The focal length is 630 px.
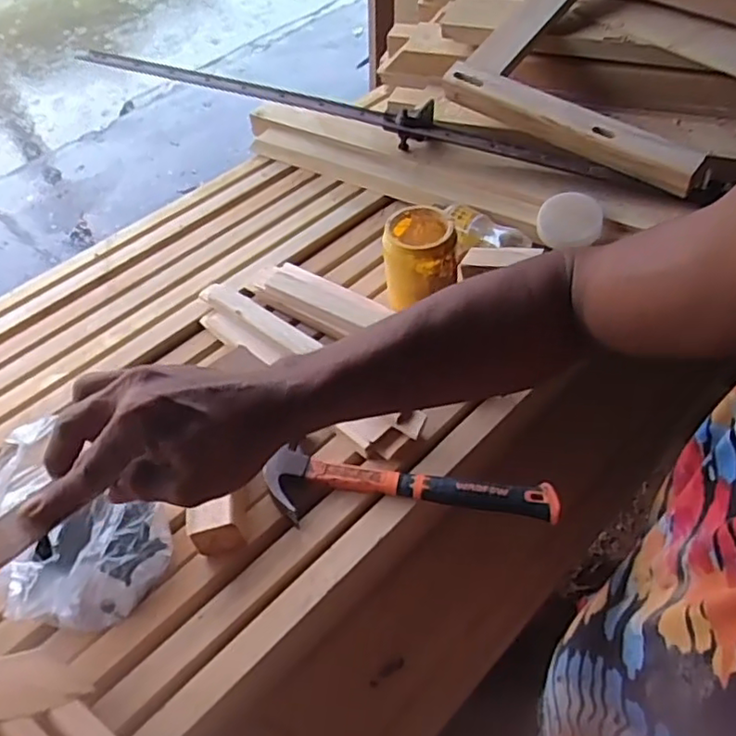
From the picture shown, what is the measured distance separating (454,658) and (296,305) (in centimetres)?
47.7

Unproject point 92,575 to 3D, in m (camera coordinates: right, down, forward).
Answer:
(-0.268, 0.202, 0.633)

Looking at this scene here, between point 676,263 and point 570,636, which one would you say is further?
point 570,636

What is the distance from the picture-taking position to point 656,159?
33.54 inches

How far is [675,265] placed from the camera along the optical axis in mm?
338

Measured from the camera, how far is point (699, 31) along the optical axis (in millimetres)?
920

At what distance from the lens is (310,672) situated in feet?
2.227

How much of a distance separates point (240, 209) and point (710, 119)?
0.785 meters

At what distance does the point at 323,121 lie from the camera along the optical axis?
1.045 metres

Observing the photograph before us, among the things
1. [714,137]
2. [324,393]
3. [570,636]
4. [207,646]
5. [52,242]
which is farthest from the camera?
[52,242]

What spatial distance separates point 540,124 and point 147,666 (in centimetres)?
85.6

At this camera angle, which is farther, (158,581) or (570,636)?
(158,581)

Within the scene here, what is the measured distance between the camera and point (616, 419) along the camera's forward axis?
87.0 cm

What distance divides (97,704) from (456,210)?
2.407 ft

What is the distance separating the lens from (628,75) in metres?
1.008

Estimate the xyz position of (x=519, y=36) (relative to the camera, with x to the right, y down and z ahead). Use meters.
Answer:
(0.257, -0.560, 1.036)

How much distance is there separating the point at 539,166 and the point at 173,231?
23.24 inches

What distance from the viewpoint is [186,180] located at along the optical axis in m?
2.764

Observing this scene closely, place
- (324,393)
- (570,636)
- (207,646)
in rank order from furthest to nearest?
(207,646) → (570,636) → (324,393)

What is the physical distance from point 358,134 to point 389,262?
36.6 cm

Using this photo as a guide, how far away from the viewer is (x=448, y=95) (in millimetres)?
1015

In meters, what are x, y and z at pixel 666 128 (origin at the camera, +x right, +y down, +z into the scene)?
(0.497, -0.399, 1.011)

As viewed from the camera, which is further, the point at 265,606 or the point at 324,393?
the point at 265,606
